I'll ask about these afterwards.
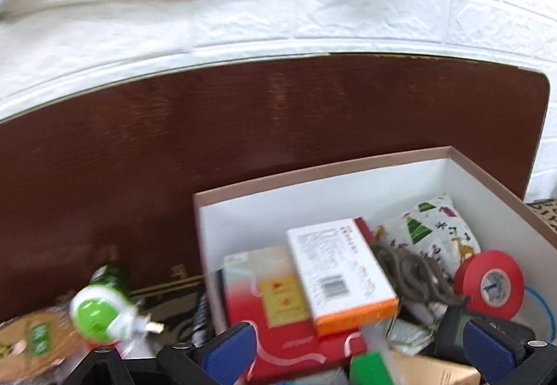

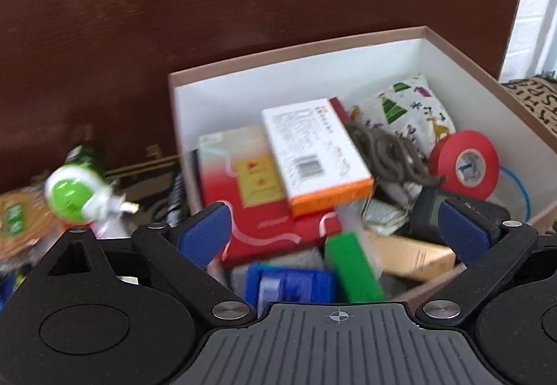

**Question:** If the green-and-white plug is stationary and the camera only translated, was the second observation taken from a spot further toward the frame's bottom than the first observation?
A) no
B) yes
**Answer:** B)

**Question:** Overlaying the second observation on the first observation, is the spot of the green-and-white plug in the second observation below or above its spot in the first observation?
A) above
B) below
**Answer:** A)

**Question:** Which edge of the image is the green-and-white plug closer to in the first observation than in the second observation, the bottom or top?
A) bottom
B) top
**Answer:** A)

